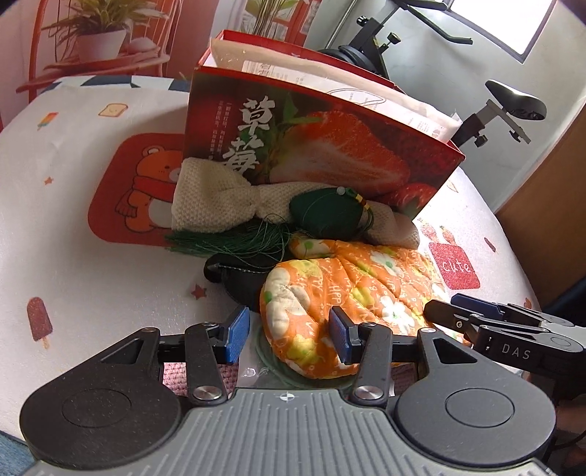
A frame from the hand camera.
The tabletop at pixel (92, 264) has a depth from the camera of nineteen centimetres.
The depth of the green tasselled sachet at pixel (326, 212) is twenty-four centimetres.
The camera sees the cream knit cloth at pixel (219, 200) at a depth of twenty-three centimetres.
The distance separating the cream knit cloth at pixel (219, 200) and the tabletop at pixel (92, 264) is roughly thirteen centimetres.
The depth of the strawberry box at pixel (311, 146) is twenty-five centimetres.
